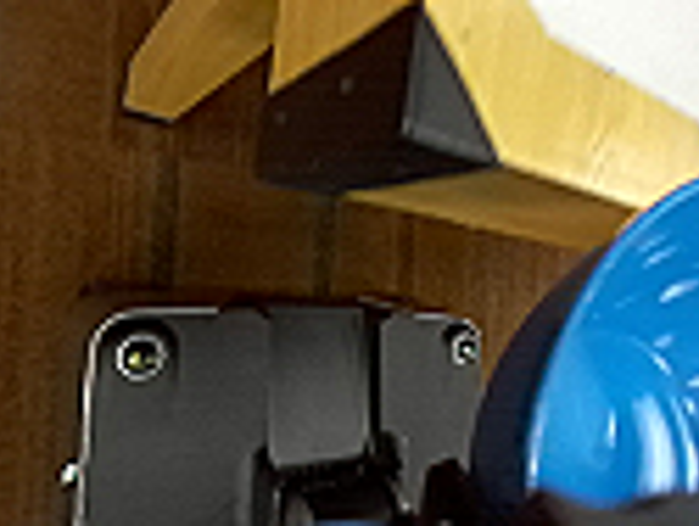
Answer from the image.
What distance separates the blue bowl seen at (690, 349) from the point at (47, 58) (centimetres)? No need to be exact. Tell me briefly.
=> 93 cm
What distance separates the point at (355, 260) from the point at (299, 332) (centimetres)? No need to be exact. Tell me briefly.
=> 35 cm
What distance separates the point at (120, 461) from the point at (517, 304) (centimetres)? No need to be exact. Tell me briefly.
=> 105 cm
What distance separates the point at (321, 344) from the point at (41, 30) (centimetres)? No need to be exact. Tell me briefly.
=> 64 cm
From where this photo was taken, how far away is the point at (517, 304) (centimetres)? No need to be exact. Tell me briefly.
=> The point at (517, 304) sits about 136 cm away.
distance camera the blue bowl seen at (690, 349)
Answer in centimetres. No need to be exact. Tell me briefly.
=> Around 18 cm.
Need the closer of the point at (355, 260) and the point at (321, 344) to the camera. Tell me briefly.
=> Should be the point at (321, 344).
